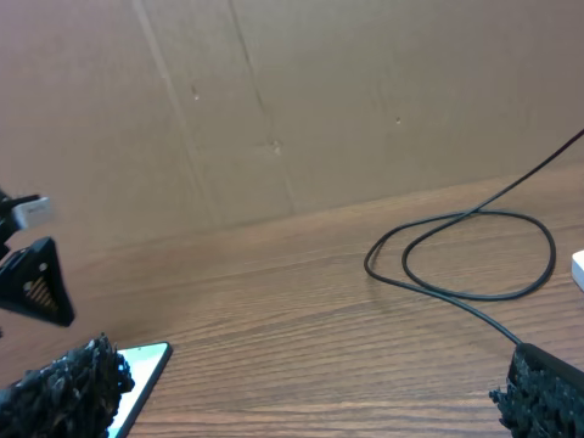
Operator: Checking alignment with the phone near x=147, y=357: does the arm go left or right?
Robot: left
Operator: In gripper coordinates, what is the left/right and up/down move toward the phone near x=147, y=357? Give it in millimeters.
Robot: left 179, down 230
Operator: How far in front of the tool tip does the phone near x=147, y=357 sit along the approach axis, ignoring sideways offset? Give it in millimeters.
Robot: 238
